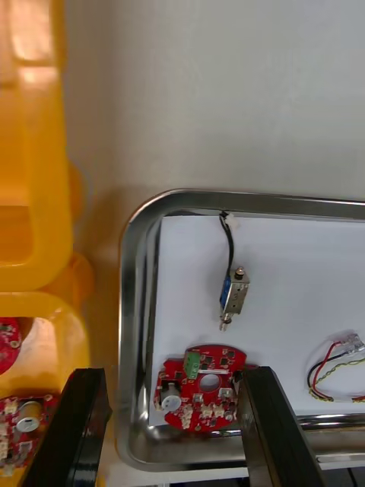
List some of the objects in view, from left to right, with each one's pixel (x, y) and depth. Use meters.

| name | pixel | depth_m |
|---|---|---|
| yellow plastic bin | [39, 191] | 0.120 |
| red circuit board | [209, 401] | 0.260 |
| small metal solenoid | [236, 284] | 0.207 |
| white paper sheet | [307, 277] | 0.232 |
| metal tray | [334, 438] | 0.291 |

